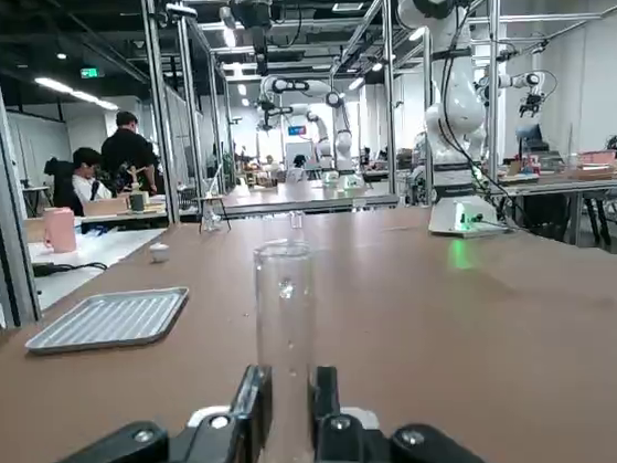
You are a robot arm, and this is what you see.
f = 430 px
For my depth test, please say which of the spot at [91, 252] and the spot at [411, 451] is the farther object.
the spot at [91, 252]
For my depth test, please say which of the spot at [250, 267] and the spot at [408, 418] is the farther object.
the spot at [250, 267]
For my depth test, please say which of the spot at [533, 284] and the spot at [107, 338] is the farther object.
the spot at [533, 284]
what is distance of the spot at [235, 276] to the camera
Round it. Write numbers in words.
ninety-six centimetres
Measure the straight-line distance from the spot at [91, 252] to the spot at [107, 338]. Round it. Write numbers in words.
ninety centimetres
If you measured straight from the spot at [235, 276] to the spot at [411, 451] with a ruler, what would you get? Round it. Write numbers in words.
eighty-eight centimetres
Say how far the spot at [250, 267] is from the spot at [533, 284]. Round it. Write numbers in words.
sixty-one centimetres
